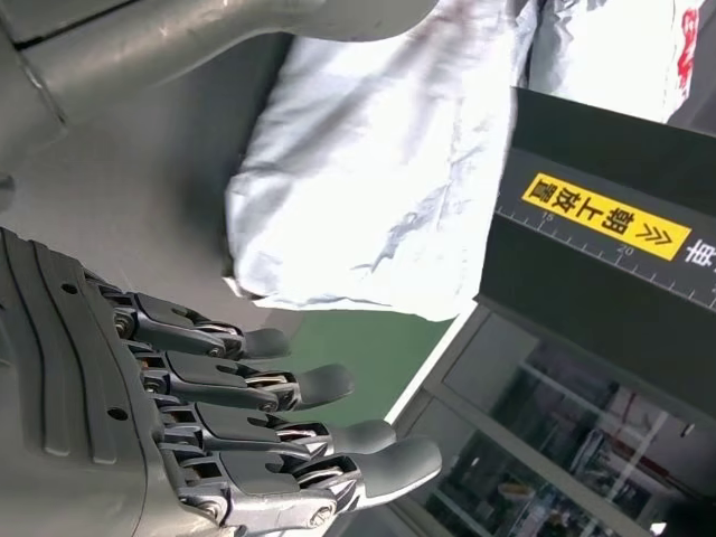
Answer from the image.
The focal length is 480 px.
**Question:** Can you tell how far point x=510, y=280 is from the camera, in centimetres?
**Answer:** 28.4 cm

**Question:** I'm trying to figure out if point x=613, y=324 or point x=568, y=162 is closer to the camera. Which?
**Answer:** point x=613, y=324

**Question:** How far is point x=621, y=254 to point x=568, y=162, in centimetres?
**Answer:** 6.5 cm

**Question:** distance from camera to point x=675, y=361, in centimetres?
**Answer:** 23.5 cm

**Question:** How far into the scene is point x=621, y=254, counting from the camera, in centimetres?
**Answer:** 26.2 cm

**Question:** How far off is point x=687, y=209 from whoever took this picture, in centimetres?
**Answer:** 25.7 cm

